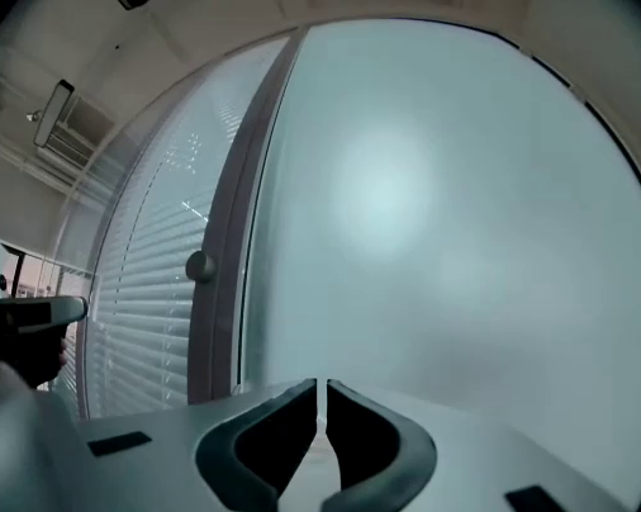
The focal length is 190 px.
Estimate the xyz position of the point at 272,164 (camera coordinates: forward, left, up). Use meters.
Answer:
(0.238, 0.061, 0.119)

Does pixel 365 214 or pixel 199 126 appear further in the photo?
pixel 199 126

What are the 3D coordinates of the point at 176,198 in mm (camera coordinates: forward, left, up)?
(273, 234, 101)

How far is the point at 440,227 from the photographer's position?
16.7 centimetres

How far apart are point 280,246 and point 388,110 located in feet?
0.796

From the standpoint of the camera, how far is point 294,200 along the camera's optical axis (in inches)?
8.25

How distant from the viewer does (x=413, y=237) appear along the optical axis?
17.0 cm

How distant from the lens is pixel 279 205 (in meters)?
0.212

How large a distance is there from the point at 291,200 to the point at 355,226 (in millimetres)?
77

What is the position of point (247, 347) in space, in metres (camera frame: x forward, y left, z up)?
(0.171, 0.074, -0.090)

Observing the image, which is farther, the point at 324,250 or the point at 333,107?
the point at 333,107

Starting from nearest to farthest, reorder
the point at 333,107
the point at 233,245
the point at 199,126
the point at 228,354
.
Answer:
the point at 228,354 → the point at 233,245 → the point at 333,107 → the point at 199,126

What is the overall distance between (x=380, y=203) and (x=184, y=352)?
0.271 metres

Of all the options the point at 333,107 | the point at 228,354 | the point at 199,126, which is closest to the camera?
the point at 228,354

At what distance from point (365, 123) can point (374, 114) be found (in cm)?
2.5

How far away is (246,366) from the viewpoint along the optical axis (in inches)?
6.46

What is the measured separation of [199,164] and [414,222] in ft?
1.113

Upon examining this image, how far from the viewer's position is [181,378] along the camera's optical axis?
6.56 inches

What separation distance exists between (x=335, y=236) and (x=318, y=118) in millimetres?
198

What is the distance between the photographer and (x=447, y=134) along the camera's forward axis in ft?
0.658

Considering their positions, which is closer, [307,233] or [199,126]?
[307,233]

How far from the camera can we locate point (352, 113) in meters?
0.247

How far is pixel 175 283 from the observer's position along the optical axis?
0.701 ft
